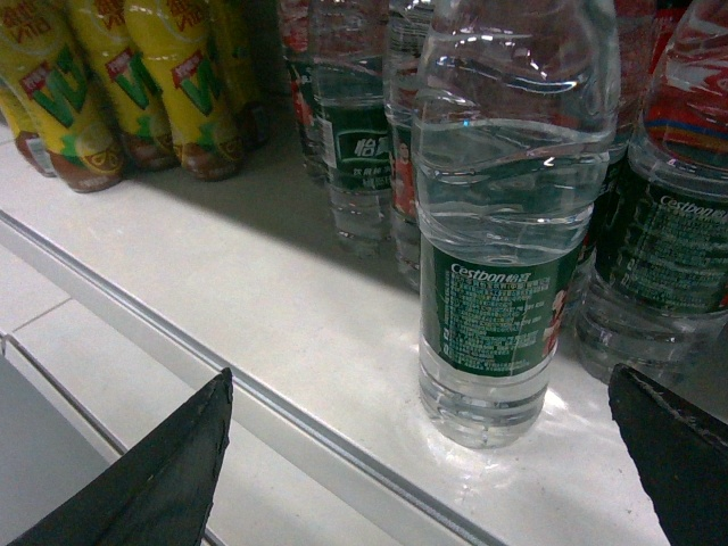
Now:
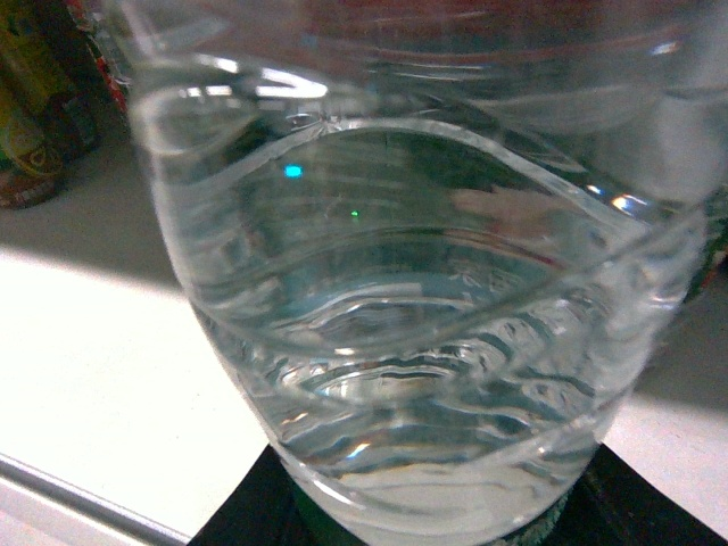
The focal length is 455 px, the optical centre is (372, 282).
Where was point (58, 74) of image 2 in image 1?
[254, 87]
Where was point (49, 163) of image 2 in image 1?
[236, 151]
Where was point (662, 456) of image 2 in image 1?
hidden
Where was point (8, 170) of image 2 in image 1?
[211, 152]
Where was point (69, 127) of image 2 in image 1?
[253, 127]
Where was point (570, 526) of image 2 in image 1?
on the gripper
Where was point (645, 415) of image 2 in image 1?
hidden
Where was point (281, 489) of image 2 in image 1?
on the gripper
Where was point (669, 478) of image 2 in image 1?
hidden
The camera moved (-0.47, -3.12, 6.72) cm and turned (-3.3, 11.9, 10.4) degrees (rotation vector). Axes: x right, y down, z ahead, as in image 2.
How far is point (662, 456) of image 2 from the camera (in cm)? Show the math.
Same point in image 1: hidden, so can't triangulate
Depth ≈ 17.8 cm
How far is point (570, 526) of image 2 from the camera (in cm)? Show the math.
Same point in image 1: it moves with the camera, so can't triangulate
Depth ≈ 6.9 cm
